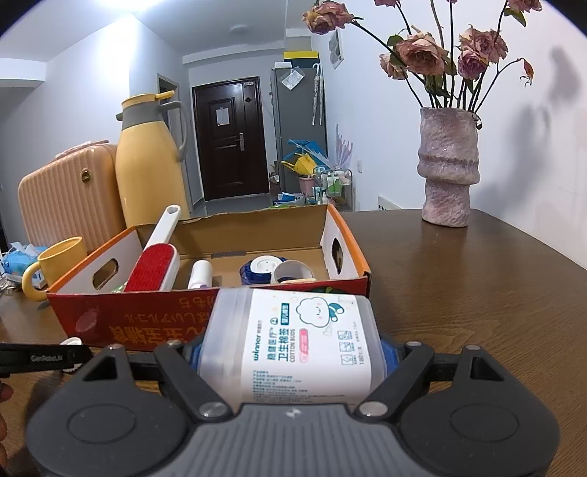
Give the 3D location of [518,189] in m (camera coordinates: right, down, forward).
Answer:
(0.526, -0.177, 0.462)

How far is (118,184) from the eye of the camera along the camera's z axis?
17.43 inches

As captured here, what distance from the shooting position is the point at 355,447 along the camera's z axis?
4.4 cm

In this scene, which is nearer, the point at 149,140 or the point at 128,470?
the point at 128,470

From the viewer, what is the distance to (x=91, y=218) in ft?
1.452

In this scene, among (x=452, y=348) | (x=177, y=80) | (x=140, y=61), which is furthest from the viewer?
(x=177, y=80)

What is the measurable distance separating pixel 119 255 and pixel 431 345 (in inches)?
16.55

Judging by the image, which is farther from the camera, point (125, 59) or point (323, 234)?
point (125, 59)

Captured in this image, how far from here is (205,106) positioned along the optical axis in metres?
3.952

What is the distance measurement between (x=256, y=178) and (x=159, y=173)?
4.314 metres

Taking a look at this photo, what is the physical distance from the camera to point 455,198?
0.465m

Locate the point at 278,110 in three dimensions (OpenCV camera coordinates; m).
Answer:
(-0.178, -1.681, 2.643)

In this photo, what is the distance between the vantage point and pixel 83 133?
6.656ft

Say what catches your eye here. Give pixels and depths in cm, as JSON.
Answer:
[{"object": "cotton-bud tub", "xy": [290, 340], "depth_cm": 10.6}]

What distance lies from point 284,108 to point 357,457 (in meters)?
3.124

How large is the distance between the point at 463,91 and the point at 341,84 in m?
1.921

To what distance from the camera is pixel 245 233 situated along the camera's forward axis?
0.415 metres

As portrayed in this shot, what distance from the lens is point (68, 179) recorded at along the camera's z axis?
0.399m
